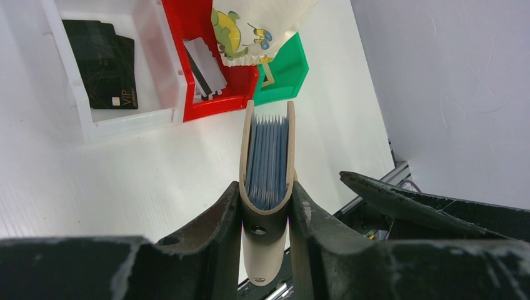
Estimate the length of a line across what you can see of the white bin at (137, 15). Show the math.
True span ≈ 12.1 cm
Edge pixels: (67, 75), (173, 41)
Apparent span = √((173 - 67)² + (75 - 41)²) = 111 px
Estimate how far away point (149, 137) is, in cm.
37.6
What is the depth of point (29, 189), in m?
0.29
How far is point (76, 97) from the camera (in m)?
0.27
